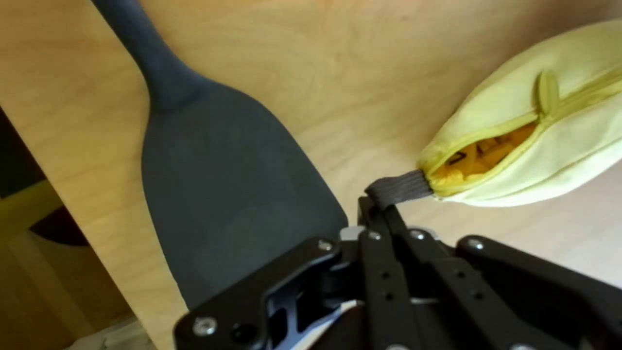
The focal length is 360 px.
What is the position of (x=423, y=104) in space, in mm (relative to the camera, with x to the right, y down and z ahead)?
(69, -45, 222)

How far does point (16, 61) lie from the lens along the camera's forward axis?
0.176 m

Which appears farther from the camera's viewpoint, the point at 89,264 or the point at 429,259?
the point at 89,264

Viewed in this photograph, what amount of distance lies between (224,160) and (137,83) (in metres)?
0.062

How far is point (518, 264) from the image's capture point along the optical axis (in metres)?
0.108

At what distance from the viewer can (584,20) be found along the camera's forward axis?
0.743 ft

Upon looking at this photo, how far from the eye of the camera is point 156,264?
0.214 metres

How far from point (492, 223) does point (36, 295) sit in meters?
1.140

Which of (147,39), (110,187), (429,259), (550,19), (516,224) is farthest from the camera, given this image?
(516,224)

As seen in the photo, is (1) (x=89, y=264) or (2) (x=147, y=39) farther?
(1) (x=89, y=264)

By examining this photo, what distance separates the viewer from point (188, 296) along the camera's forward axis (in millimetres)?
177

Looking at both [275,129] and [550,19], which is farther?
[550,19]

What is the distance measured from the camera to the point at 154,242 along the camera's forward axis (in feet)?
0.690

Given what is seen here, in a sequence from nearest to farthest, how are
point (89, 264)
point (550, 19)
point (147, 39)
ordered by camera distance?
point (147, 39)
point (550, 19)
point (89, 264)

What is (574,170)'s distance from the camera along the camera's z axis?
0.162 m

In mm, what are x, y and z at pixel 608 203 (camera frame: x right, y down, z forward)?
(222, 20, 268)

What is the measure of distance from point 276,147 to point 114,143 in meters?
0.088

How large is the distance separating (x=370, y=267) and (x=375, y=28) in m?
0.153

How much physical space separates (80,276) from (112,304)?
112 millimetres

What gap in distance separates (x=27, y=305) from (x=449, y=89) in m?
1.179

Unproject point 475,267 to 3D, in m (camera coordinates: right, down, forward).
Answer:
(0.051, 0.029, 0.113)

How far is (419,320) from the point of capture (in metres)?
0.087

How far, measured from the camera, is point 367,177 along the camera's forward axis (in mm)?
227
